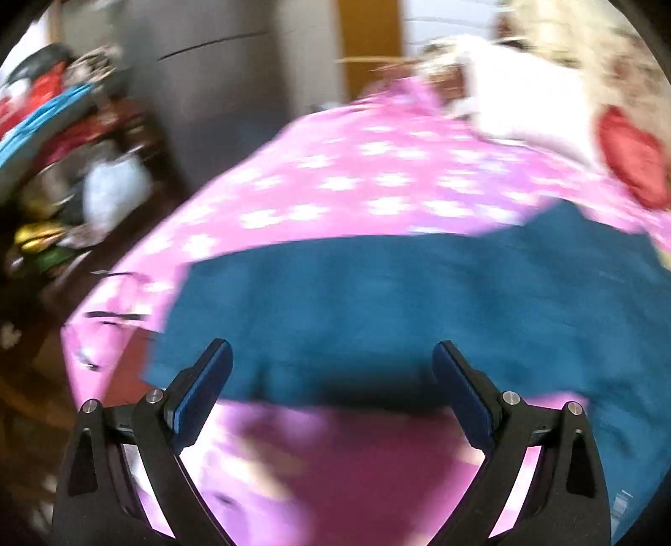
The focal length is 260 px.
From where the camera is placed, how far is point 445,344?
0.10 m

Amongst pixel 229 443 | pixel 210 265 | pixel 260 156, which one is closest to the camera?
pixel 229 443

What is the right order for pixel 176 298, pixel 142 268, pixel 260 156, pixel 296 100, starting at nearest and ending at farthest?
pixel 176 298, pixel 142 268, pixel 260 156, pixel 296 100

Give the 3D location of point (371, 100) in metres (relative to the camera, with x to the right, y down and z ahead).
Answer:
(0.095, -0.448, 0.565)

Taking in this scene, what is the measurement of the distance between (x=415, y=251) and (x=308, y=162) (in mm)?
265

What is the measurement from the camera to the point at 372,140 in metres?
0.41

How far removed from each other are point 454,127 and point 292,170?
404mm

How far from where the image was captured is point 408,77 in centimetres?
54.4

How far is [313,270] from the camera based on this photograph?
0.20m

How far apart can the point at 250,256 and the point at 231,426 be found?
0.14 meters

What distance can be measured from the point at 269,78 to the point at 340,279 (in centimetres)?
123.0

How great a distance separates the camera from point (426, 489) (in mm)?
112

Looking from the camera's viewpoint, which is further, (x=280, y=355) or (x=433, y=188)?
(x=433, y=188)

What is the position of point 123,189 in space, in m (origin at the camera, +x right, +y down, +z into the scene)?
(-0.680, -0.270, 0.599)

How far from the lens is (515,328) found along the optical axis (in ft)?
0.49

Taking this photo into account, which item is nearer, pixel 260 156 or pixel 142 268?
pixel 142 268

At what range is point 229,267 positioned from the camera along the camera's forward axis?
208mm

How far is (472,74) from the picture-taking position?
461 millimetres

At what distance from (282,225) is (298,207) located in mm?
37

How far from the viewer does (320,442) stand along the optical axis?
142 mm

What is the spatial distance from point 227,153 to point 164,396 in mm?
1142

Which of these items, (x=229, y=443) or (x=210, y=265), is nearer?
(x=229, y=443)

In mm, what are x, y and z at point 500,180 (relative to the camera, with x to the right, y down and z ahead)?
(258, -145, 329)
